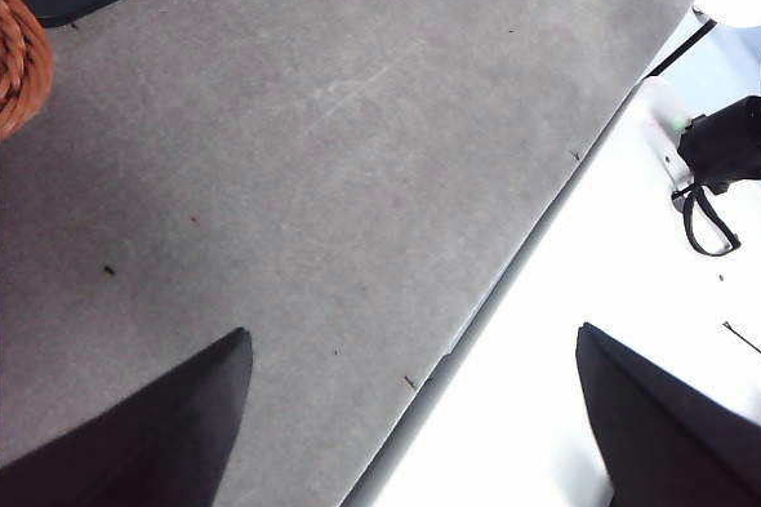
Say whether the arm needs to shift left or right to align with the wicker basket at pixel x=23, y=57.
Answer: left
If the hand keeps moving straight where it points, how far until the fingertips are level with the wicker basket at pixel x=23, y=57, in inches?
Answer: 4.4
